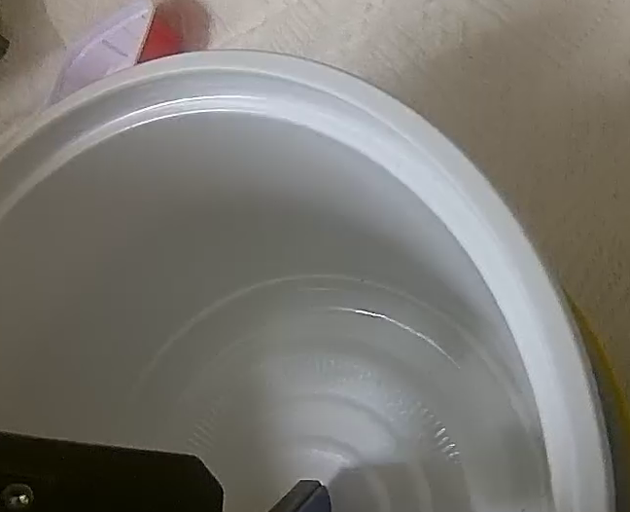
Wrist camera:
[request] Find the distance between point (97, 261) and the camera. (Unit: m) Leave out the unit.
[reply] 0.142
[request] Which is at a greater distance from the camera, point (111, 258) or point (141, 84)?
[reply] point (111, 258)
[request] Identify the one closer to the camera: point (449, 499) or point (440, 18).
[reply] point (449, 499)
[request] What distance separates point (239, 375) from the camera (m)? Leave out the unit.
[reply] 0.158
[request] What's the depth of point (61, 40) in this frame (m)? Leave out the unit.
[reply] 0.519
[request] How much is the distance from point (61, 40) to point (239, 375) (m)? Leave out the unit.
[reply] 0.447
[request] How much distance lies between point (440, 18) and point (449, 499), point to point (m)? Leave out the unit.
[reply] 0.219
